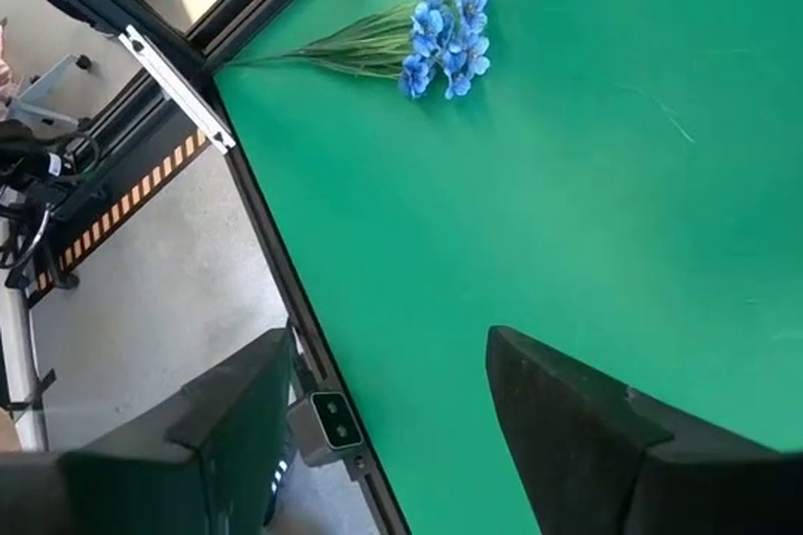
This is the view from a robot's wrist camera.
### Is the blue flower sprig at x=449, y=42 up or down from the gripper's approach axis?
up

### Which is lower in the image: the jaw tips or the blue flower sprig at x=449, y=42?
the jaw tips

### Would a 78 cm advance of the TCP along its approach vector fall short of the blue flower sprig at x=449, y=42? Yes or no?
no

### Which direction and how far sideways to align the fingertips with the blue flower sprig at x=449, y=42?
7 cm to the right

